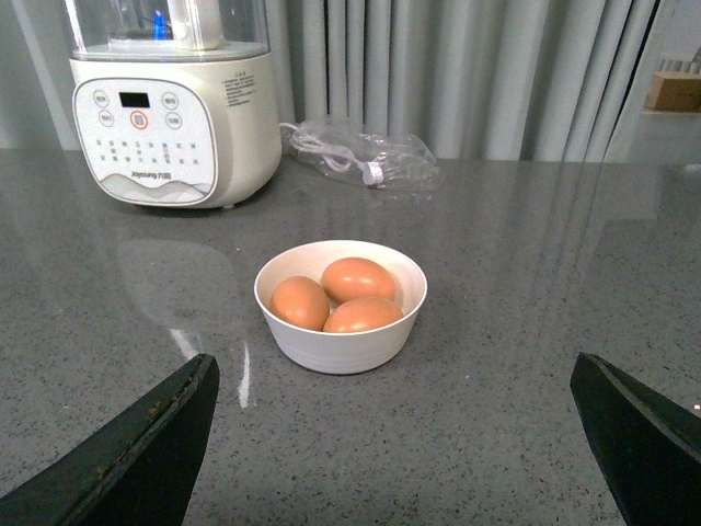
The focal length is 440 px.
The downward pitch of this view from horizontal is 30°.
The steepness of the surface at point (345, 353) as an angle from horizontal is 75°.
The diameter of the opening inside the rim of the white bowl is 10.9 centimeters.
